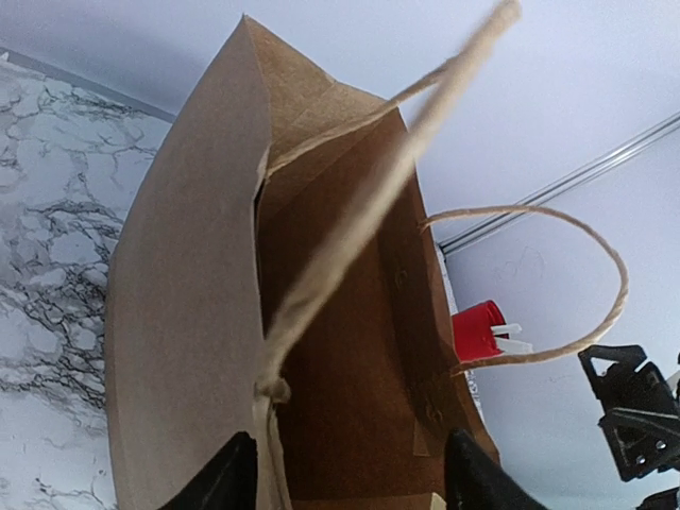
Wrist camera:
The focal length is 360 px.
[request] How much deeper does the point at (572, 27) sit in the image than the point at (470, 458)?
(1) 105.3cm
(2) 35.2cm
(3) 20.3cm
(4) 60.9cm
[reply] (2)
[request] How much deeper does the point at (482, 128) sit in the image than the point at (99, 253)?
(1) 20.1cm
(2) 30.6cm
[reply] (2)
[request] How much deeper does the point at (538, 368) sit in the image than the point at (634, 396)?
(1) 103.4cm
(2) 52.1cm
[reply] (2)
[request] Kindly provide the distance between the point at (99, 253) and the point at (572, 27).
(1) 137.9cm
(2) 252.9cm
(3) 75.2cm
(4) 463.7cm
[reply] (3)
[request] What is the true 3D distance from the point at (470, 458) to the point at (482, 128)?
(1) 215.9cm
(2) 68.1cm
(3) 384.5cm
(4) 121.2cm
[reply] (2)
